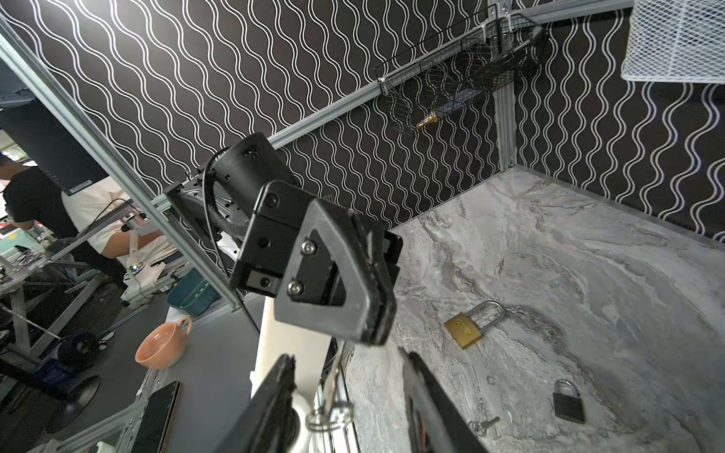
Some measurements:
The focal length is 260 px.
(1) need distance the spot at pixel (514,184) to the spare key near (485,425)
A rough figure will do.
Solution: 625 mm
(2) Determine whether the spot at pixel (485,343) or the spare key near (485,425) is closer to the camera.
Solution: the spare key near (485,425)
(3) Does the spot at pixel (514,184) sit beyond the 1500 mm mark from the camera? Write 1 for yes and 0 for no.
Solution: 0
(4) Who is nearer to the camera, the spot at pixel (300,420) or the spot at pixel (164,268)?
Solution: the spot at pixel (300,420)
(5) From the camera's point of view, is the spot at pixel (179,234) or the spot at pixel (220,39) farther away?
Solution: the spot at pixel (179,234)
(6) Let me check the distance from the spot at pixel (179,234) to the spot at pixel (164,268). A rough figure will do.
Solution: 673 mm
